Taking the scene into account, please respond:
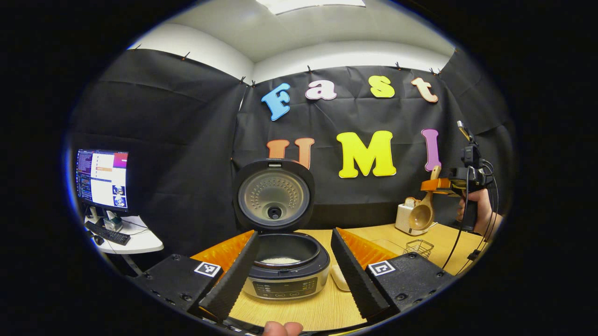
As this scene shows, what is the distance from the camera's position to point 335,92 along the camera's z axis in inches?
32.99

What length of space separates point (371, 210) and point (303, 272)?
2.171 feet

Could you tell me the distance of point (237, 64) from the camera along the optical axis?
125.7cm

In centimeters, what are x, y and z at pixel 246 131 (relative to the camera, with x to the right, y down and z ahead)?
(-35.5, -31.0, 100.3)

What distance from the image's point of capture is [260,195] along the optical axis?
14.94 inches

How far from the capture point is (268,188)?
375 mm

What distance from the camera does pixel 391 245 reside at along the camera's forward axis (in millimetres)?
453

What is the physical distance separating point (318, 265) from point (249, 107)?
3.907 ft

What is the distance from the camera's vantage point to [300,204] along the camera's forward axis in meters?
0.400

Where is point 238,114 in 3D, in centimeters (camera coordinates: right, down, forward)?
(-45.8, -49.7, 104.9)

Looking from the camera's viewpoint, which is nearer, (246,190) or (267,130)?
(246,190)

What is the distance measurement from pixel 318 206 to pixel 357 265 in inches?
29.33

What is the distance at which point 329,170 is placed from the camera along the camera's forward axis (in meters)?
0.815

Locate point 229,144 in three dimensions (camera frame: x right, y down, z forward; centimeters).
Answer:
(-48.8, -21.1, 100.5)

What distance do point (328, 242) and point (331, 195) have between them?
0.975 ft

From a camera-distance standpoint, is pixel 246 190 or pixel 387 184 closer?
pixel 246 190

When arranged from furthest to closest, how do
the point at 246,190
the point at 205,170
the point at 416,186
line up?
the point at 205,170 > the point at 416,186 > the point at 246,190

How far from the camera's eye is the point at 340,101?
815 mm

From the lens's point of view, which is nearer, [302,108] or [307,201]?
[307,201]

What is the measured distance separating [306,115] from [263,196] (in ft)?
2.341

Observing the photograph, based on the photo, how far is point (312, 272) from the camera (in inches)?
7.89

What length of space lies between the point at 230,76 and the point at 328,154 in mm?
1079

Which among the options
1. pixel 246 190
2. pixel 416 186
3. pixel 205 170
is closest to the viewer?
pixel 246 190
